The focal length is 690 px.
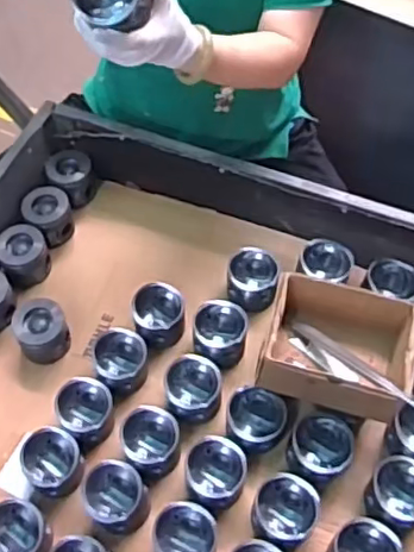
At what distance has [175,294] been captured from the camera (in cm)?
110.4

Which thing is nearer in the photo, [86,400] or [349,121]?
[86,400]

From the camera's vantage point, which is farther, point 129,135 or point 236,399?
point 129,135

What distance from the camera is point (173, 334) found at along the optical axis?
3.651ft

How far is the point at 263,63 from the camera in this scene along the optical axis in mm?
959

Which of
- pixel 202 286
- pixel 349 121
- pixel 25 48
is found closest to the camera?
pixel 202 286

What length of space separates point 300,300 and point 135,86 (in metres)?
0.493

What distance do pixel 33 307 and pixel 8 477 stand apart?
10.33 inches

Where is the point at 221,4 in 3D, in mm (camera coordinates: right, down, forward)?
(21, -407, 1027)

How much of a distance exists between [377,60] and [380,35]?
0.050 meters

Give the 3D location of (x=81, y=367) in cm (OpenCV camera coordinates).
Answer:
(-20.4, 14.8, 110.5)

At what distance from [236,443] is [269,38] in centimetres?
56.8

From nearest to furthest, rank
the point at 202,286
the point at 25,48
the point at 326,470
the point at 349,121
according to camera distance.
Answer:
the point at 326,470 → the point at 202,286 → the point at 349,121 → the point at 25,48

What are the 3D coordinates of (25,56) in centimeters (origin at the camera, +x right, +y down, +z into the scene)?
(-63.1, -76.4, 233.0)

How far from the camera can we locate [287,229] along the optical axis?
1.226 meters

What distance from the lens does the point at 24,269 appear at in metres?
1.160

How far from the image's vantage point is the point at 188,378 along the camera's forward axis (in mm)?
1045

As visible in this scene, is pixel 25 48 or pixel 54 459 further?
pixel 25 48

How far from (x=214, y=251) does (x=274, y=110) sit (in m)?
0.292

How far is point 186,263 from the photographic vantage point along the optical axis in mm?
1171

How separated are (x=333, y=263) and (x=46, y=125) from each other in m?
0.556

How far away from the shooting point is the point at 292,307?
104.8 cm

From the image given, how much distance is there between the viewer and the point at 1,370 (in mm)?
1094
